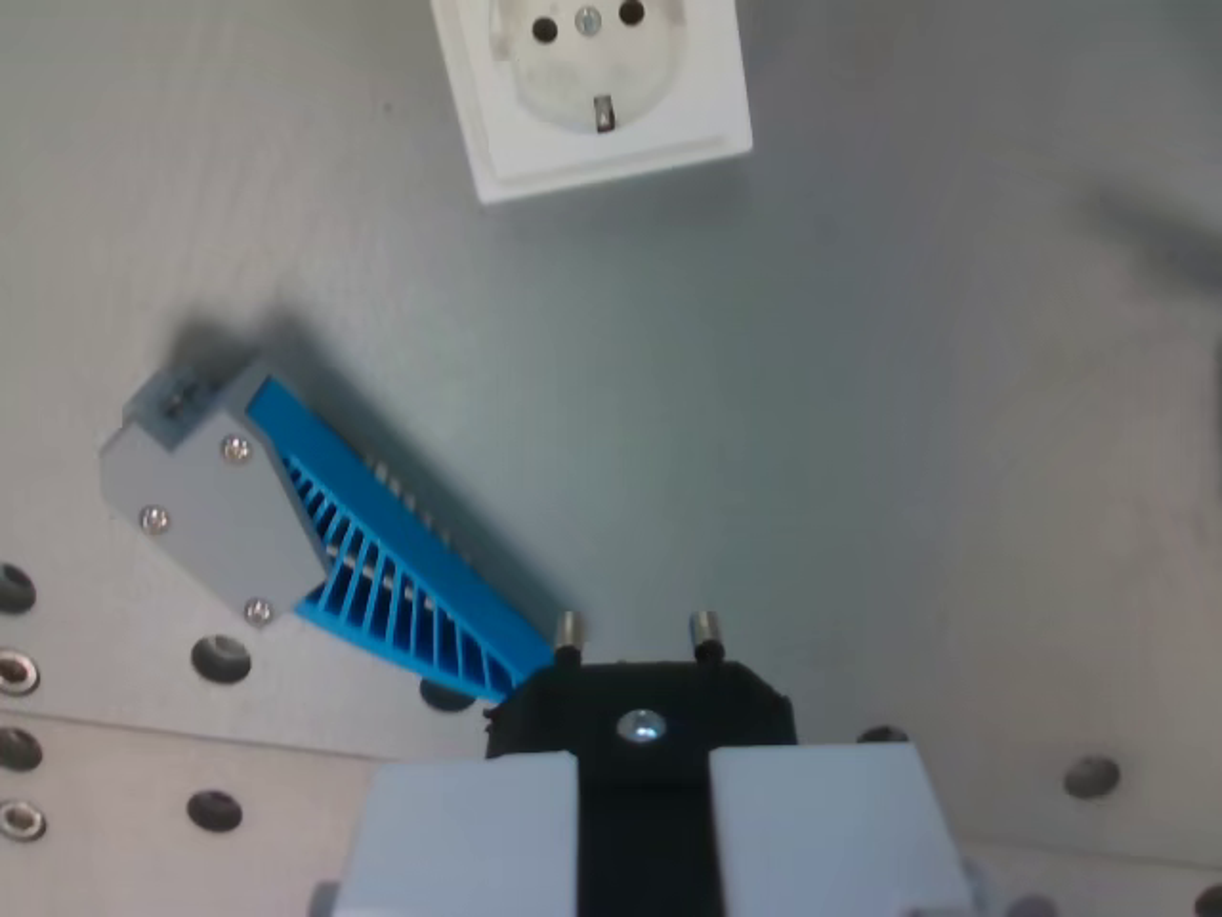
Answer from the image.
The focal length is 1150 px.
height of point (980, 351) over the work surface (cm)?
0.0

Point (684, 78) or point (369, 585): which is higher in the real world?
point (684, 78)

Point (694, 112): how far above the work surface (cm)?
4.9

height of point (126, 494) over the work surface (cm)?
4.0

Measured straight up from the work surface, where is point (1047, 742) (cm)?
0.0

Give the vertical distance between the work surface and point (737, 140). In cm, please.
4.8

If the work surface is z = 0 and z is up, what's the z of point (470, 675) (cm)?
2.9

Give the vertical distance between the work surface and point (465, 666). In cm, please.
2.8

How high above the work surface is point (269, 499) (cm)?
3.9

